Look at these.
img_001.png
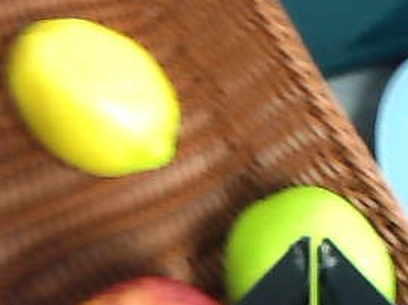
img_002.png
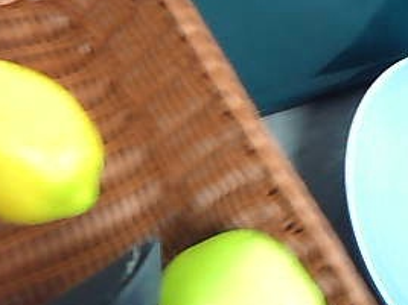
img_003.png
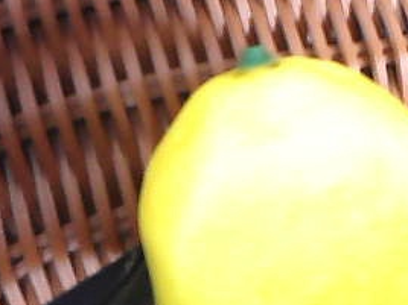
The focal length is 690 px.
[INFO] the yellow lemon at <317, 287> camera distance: 3.9 inches.
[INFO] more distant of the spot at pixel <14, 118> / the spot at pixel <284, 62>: The spot at pixel <14, 118>.
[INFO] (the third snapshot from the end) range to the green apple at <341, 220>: 11.2 inches.
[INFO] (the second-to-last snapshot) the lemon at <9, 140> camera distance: 11.3 inches.
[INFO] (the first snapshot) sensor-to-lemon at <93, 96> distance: 11.4 inches.
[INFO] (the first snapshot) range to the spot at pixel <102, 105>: 11.4 inches.
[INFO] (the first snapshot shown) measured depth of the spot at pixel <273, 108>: 13.5 inches.
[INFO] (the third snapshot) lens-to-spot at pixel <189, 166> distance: 4.2 inches.
